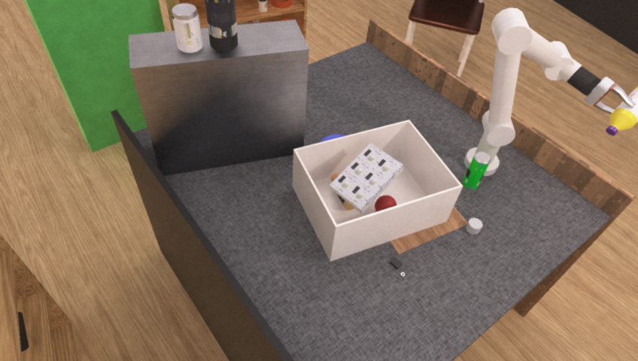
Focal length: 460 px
Input: What's the spatial distance between the can seen at [476, 170] and the bottle seen at [624, 116]?
Output: ~0.45 meters
Input: What's the extra depth of the bottle seen at [624, 116] beyond the jar seen at [187, 28]?
Output: ~0.20 meters
Input: What is the depth value of the can seen at [476, 170]?
Output: ~1.45 meters
Input: what is distance of the book seen at [366, 177] to the camera
Output: ~1.33 meters
Input: Where along the depth axis is the spot at pixel [413, 169], counting from the camera?
Output: ~1.52 meters
Input: Give me the depth of the spot at pixel [340, 248].
Output: ~1.27 meters
Input: Work out how far the spot at pixel [420, 213] is from the camera's viewpoint.
Output: ~1.32 meters
